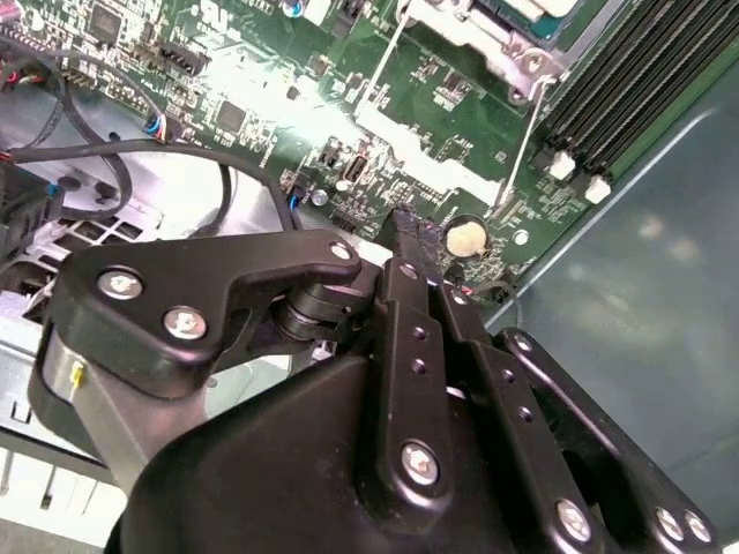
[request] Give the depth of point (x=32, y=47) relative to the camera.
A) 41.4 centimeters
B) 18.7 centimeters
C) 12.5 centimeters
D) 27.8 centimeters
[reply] B)
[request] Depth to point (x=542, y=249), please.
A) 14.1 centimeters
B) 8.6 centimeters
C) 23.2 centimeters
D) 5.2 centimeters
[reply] C)
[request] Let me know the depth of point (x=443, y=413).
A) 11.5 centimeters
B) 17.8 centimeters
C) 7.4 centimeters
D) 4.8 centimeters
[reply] C)
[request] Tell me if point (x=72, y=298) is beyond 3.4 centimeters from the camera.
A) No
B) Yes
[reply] B)
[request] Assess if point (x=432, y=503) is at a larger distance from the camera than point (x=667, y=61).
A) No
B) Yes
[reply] A)
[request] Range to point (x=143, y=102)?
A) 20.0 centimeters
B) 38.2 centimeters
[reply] A)
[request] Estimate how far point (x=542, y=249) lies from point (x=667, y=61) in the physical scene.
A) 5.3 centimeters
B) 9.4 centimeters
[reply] B)
